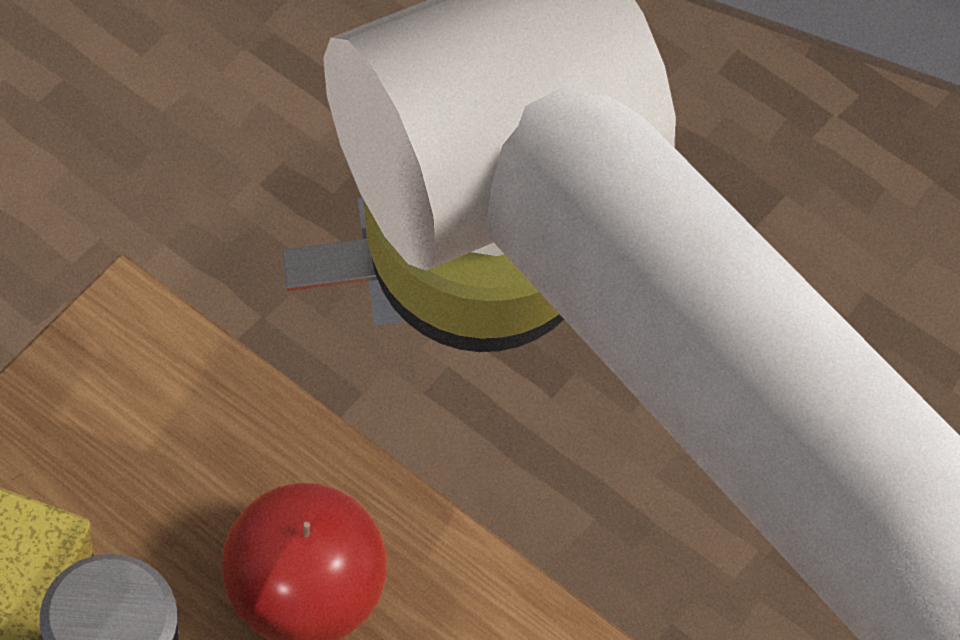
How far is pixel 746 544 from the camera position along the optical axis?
2.143 meters

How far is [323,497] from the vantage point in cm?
119.6

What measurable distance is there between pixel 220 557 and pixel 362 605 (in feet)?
0.279

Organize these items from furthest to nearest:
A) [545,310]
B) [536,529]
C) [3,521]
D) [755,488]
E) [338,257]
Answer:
1. [536,529]
2. [3,521]
3. [338,257]
4. [545,310]
5. [755,488]

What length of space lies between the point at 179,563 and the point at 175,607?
15.1 cm

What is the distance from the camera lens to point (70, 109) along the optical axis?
2.279 meters

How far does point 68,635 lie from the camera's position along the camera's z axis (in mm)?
1079

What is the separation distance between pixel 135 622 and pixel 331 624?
0.413 feet

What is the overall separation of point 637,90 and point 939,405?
1577mm

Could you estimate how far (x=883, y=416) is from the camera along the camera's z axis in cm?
61.3

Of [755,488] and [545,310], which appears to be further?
[545,310]

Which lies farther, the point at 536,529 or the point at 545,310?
the point at 536,529

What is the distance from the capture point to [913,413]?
2.024 feet

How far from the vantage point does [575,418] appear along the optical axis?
218.2cm

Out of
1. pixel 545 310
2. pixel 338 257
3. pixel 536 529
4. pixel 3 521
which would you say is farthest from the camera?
pixel 536 529

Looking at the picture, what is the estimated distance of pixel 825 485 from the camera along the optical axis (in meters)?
0.608

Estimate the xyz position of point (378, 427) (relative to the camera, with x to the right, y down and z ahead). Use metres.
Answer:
(-0.078, 0.083, 2.165)

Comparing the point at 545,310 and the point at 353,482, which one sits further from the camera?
the point at 353,482

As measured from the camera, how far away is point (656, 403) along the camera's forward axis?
642mm

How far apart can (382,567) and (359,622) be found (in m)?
0.026

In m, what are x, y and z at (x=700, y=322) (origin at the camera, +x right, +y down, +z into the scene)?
(0.050, 0.001, 0.631)

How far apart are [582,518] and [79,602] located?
1083 millimetres

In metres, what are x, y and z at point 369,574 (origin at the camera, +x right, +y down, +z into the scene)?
(-0.047, 0.108, 1.190)
